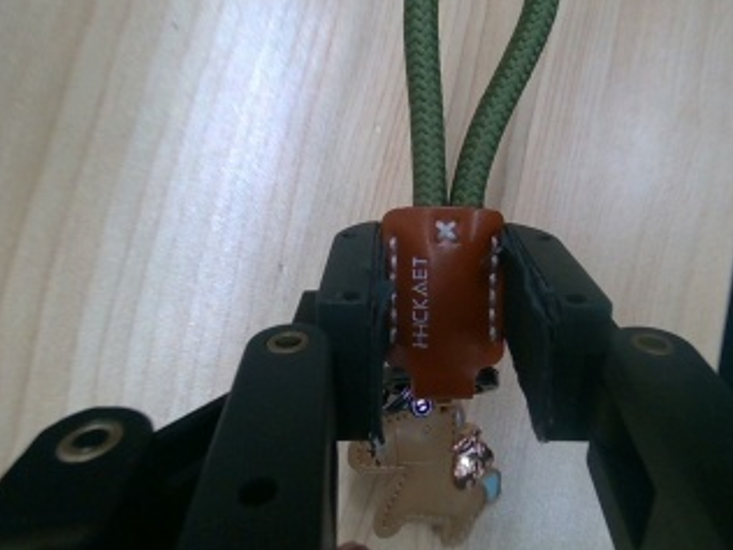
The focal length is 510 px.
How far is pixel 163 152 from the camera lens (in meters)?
0.163

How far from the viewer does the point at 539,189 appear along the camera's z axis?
0.552 ft

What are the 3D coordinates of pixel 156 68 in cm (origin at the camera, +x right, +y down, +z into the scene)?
(-6.6, -6.5, 16.5)

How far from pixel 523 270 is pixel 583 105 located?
0.371 ft

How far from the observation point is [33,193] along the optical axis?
0.160 m

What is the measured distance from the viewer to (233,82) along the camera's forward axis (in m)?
0.166

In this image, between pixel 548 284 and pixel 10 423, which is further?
pixel 10 423

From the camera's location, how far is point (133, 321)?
159 millimetres

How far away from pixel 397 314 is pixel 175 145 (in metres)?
0.106

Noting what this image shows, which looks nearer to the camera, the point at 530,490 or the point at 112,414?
the point at 112,414

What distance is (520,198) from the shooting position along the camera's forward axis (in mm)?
168

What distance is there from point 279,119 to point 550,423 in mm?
128

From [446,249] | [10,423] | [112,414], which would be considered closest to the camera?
[112,414]

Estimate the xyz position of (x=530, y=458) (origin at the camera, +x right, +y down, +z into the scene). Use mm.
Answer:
(54, 60, 160)

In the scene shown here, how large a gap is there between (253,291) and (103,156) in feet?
0.203

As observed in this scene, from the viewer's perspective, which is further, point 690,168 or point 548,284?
point 690,168

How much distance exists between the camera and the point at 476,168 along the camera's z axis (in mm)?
97

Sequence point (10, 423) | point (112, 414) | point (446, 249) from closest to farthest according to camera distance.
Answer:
point (112, 414), point (446, 249), point (10, 423)

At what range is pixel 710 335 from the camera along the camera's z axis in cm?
16.7

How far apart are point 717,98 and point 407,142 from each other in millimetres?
118

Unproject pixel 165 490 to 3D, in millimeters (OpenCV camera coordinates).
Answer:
(-25, 27, 65)

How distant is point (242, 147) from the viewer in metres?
0.165
